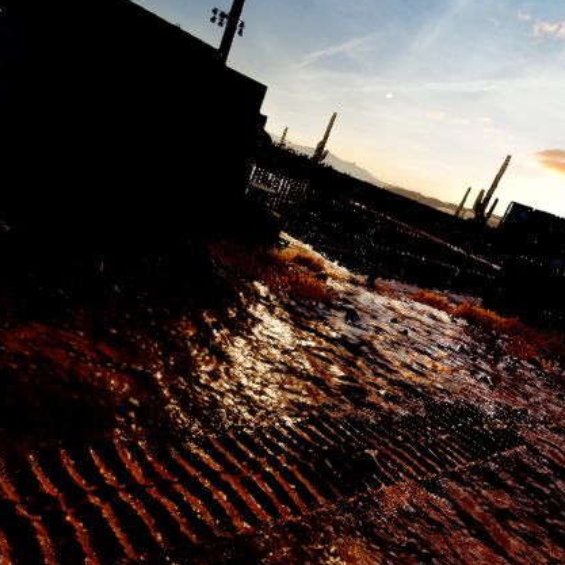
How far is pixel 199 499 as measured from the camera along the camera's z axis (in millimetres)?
2269

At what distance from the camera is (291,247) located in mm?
10265

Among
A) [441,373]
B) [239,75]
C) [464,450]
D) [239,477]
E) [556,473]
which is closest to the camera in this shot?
[239,477]

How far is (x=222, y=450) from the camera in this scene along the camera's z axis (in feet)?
8.65

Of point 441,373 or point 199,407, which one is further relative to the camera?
point 441,373

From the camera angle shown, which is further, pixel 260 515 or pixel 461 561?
pixel 461 561

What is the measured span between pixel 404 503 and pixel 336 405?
1066 mm

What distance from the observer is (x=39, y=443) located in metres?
2.20

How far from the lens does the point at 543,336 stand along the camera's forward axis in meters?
10.4

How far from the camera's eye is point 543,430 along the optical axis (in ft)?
17.0

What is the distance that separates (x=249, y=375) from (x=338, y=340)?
6.90 feet

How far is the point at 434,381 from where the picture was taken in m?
5.44

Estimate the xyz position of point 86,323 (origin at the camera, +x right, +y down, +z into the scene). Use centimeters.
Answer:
(-164, 35, 354)

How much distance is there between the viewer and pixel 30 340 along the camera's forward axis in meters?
2.91

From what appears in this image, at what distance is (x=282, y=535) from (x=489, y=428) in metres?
3.10

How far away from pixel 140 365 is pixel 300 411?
1.36 metres

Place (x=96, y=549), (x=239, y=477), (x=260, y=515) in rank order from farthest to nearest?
1. (x=239, y=477)
2. (x=260, y=515)
3. (x=96, y=549)

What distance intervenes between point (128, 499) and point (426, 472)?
2327 mm

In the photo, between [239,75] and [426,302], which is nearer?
[239,75]

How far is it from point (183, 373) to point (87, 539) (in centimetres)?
162

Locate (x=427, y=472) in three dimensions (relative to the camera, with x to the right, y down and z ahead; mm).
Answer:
(1133, 1502, 3397)

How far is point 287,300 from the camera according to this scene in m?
6.33

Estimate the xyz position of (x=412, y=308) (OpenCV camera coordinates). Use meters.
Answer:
(2.66, 0.56, 9.04)
